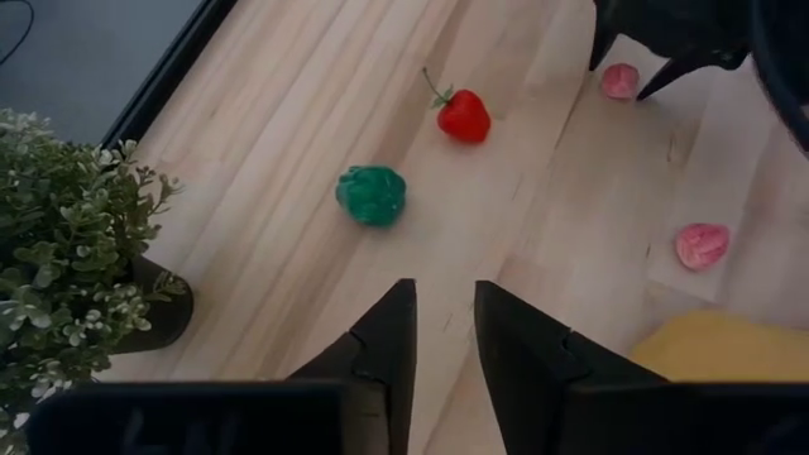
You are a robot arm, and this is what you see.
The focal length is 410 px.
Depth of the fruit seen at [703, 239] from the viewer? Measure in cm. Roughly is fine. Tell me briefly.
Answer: The depth is 27 cm.
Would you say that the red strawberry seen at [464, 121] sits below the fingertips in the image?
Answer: No.
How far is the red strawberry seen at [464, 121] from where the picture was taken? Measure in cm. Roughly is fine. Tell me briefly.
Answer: 32 cm, roughly.
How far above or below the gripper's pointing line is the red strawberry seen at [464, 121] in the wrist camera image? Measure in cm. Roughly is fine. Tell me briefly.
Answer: Moving 3 cm up aligns it.
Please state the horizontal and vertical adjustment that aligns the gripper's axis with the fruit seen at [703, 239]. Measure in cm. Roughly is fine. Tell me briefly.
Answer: You'd move 18 cm to the right and 4 cm down.
